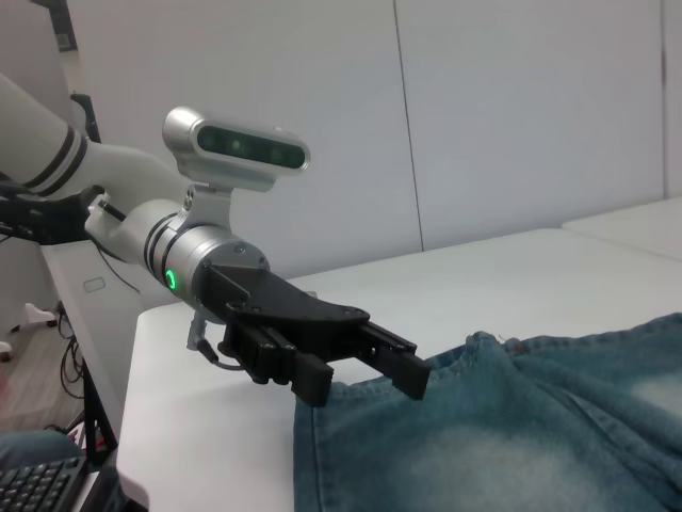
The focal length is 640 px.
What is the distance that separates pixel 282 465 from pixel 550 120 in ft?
2.24

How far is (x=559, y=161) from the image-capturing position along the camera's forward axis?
3.132 feet

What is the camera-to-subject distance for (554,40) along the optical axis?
0.90 meters

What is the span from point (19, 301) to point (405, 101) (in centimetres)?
228.3

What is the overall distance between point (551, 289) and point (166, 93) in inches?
20.92

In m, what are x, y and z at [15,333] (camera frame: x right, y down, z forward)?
(-1.371, 0.314, 2.689)

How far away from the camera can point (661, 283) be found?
0.67 m

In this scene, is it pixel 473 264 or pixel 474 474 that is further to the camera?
pixel 473 264

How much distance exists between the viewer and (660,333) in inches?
22.11

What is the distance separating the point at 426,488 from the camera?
0.40m

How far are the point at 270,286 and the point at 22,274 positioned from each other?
2.57 meters

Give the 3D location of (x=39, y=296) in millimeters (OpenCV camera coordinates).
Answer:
(-1298, 163, 2747)

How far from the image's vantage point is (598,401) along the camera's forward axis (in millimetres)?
450

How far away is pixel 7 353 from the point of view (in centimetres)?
247.6

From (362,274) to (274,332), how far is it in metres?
0.51

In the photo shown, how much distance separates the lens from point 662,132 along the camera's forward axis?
0.97m

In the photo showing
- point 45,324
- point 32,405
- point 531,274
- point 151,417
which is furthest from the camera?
point 45,324

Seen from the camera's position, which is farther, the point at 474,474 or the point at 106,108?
the point at 106,108

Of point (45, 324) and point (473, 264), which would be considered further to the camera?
point (45, 324)

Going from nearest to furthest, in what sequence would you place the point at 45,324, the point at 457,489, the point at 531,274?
1. the point at 457,489
2. the point at 531,274
3. the point at 45,324

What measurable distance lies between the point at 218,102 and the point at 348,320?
53.8 centimetres

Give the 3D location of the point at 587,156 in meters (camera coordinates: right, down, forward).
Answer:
(0.354, -0.149, 0.960)

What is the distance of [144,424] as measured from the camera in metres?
0.54
